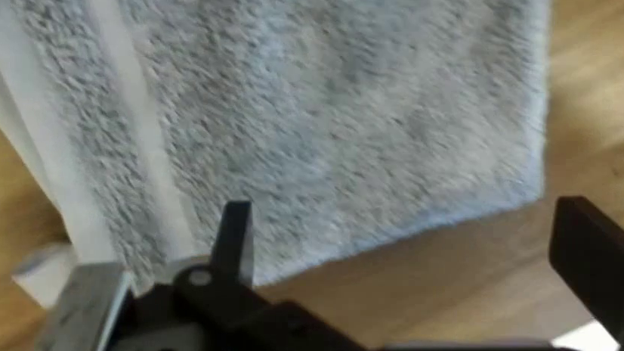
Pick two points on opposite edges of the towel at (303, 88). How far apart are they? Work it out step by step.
Physical size ≈ 18.3 cm
Edge pixels: (7, 88), (545, 88)
Apparent size = 545 - 7 = 538 px
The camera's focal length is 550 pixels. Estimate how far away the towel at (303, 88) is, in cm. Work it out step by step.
Distance from the camera = focal length × physical size / apparent size = 550 × 18.3 / 538 = 18.7 cm
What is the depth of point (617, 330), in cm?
13.1
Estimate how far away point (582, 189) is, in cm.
23.7
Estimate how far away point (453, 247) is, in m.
0.241
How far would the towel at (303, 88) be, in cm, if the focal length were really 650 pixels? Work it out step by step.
Distance from the camera = focal length × physical size / apparent size = 650 × 18.3 / 538 = 22.1 cm
